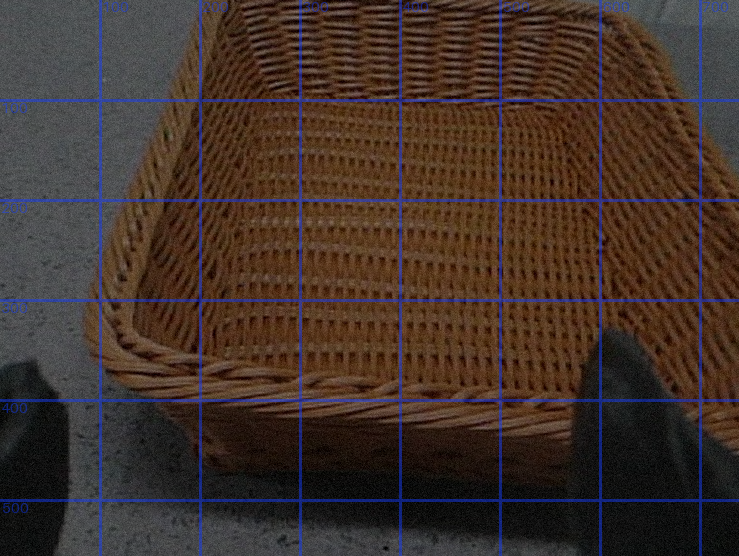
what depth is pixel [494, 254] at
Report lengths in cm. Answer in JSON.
{"answer_cm": 43.7}
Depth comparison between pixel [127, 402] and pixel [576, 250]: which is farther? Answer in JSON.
{"answer": "pixel [576, 250]"}
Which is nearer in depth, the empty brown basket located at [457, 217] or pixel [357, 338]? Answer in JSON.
{"answer": "pixel [357, 338]"}
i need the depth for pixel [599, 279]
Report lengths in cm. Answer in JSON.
{"answer_cm": 42.8}
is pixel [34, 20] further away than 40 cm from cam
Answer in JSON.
{"answer": true}
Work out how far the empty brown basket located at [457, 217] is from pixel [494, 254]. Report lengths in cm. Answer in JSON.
{"answer_cm": 3.2}
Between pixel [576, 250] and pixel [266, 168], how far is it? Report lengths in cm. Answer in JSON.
{"answer_cm": 15.6}
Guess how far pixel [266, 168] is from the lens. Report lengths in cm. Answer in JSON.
{"answer_cm": 47.6}
